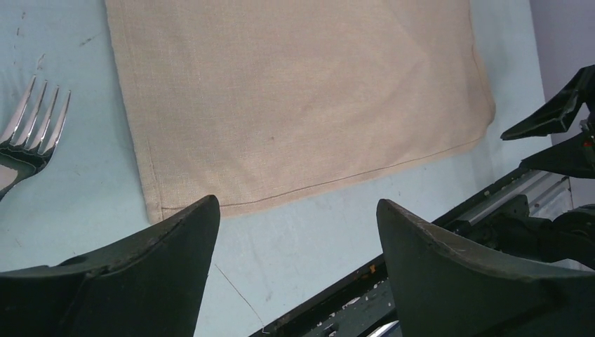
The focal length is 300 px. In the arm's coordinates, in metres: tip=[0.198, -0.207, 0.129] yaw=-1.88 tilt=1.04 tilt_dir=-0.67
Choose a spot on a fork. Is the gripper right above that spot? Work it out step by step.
Fork: at (25, 151)
Spot straight below the gripper: (221, 198)
Error right in the picture ≈ -0.127 m
Error up in the picture ≈ 0.032 m
Picture right, in the arm's axes = (cos(yaw), sin(yaw)) = (cos(-1.88), sin(-1.88)) = (-0.304, -0.953)
Picture up, in the arm's axes = (-sin(yaw), cos(yaw)) = (0.953, -0.304)
Move = error right × picture right + error up × picture up = -0.127 × (-0.304, -0.953) + 0.032 × (0.953, -0.304) = (0.069, 0.111) m
Goal = tip + move = (0.198, -0.207) + (0.069, 0.111) = (0.267, -0.096) m
Length of the move = √(0.069² + 0.111²) = 0.131 m
Lined up (within 0.02 m)? 0.131 ≥ 0.02, so no
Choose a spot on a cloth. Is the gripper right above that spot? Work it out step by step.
Cloth: at (294, 97)
Spot straight below the gripper: (221, 198)
Error right in the picture ≈ 0.070 m
Error up in the picture ≈ 0.097 m
Picture right, in the arm's axes = (cos(yaw), sin(yaw)) = (cos(-1.88), sin(-1.88)) = (-0.304, -0.953)
Picture up, in the arm's axes = (-sin(yaw), cos(yaw)) = (0.953, -0.304)
Move = error right × picture right + error up × picture up = 0.070 × (-0.304, -0.953) + 0.097 × (0.953, -0.304) = (0.071, -0.096) m
Goal = tip + move = (0.198, -0.207) + (0.071, -0.096) = (0.269, -0.303) m
Length of the move = √(0.071² + (-0.096)²) = 0.119 m
Lined up (within 0.02 m)? 0.119 ≥ 0.02, so no
